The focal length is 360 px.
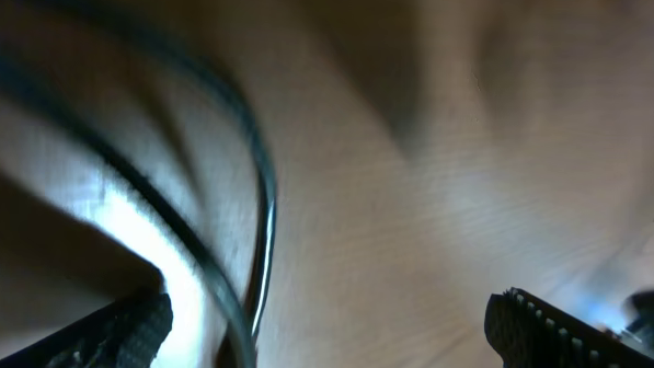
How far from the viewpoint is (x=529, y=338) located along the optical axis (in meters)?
0.080

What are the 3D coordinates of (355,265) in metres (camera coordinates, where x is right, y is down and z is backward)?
(0.011, 0.031, -0.136)

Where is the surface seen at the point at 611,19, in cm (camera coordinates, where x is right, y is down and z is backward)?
(12.1, -7.0, -14.8)

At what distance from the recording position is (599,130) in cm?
19.4

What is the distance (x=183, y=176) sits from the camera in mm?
86

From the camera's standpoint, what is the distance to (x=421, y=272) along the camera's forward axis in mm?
164

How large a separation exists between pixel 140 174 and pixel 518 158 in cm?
15.4

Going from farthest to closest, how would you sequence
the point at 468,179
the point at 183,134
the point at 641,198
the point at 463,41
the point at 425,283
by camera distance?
the point at 641,198 → the point at 425,283 → the point at 468,179 → the point at 463,41 → the point at 183,134

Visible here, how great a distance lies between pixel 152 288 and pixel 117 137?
4.3cm

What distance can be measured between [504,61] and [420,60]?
41 millimetres

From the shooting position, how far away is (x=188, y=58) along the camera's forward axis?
0.074 meters

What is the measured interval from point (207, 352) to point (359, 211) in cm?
6.9

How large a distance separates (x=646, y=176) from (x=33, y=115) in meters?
0.371

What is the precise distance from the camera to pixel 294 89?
0.090 m

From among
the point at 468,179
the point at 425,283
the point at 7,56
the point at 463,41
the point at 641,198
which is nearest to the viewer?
the point at 7,56

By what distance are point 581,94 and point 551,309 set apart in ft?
0.431

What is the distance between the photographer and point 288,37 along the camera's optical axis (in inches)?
3.26

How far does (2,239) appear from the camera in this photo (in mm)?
72

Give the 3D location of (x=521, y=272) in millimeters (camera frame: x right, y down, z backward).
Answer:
(128, 58, -231)

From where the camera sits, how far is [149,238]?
0.290 feet

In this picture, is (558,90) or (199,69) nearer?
(199,69)

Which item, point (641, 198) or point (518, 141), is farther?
point (641, 198)
